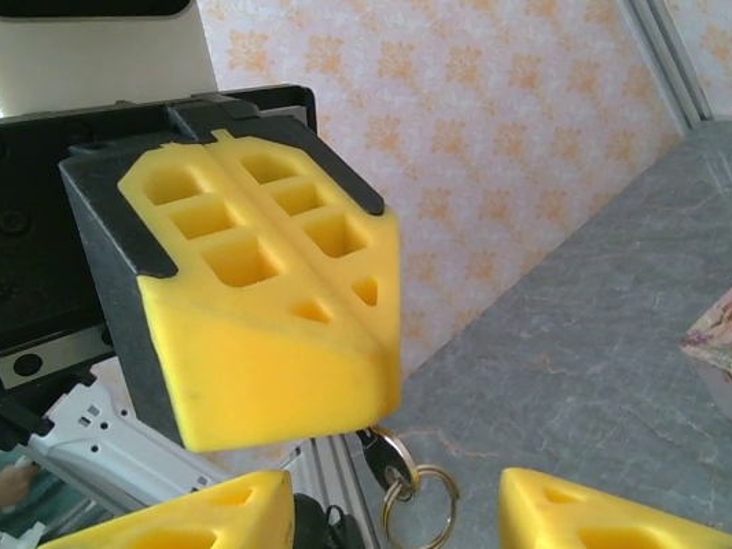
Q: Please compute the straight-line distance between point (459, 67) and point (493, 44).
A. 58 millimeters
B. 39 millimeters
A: A
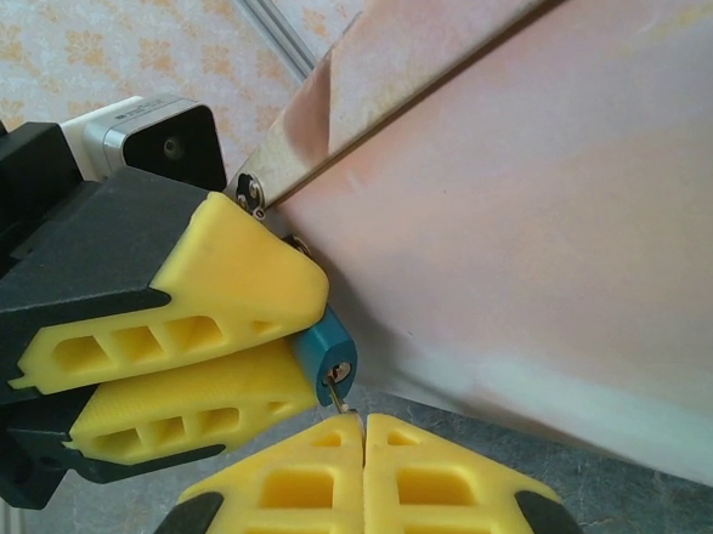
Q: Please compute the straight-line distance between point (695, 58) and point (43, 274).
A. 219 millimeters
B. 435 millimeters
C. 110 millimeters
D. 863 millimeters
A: C
